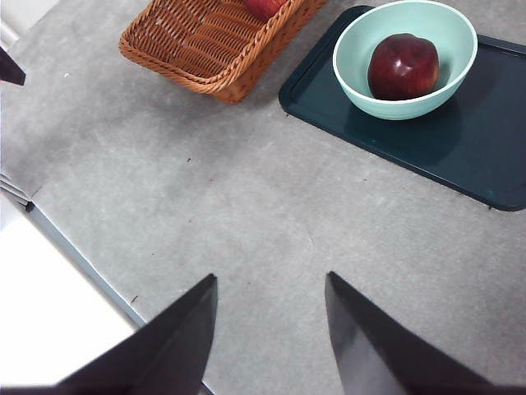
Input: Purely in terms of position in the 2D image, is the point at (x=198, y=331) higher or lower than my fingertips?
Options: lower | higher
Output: lower
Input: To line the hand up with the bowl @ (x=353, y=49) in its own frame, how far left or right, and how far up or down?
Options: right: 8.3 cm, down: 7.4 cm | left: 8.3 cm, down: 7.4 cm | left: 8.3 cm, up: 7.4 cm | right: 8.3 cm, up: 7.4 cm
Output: right: 8.3 cm, up: 7.4 cm
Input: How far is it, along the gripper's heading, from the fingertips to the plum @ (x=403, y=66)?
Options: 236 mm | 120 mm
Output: 236 mm
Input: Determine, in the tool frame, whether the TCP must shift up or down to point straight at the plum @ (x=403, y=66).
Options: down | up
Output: up
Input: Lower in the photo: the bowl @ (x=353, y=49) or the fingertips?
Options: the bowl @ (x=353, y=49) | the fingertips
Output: the fingertips
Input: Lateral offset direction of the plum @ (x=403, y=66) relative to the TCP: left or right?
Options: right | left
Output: right
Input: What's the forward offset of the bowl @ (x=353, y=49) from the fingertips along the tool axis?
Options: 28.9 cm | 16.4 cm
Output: 28.9 cm
